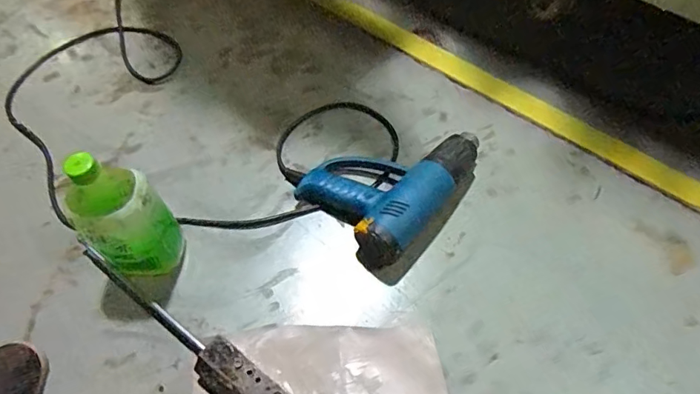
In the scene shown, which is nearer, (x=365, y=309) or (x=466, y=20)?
(x=365, y=309)

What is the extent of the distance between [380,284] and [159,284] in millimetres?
298

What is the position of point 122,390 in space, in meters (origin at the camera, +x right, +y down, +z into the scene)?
(-0.273, 0.233, 0.582)

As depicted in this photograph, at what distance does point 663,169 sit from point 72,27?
103.4cm

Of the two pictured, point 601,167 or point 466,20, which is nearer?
point 601,167

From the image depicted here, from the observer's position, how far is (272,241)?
685mm

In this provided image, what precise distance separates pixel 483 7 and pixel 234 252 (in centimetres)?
60.8

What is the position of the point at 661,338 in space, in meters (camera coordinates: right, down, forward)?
(0.392, 0.178, 0.608)

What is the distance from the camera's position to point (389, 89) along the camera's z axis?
818 millimetres

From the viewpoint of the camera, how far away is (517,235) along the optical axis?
0.682 m

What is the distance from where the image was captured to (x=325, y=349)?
1.985 feet

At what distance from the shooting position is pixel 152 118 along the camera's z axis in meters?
0.795

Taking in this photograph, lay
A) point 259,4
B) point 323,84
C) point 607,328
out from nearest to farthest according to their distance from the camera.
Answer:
point 607,328, point 323,84, point 259,4

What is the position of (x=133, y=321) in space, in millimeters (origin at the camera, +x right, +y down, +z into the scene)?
(-282, 162, 629)

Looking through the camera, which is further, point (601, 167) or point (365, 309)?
point (601, 167)

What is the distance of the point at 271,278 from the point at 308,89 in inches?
13.45

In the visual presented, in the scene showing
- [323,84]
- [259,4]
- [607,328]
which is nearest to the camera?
[607,328]

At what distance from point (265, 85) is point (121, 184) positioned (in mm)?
343

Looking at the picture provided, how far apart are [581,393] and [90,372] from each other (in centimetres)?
59.0

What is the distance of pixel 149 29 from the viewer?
89.2cm

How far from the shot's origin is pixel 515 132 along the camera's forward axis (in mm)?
775

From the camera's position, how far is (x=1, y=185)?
723 mm

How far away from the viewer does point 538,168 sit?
0.740 meters
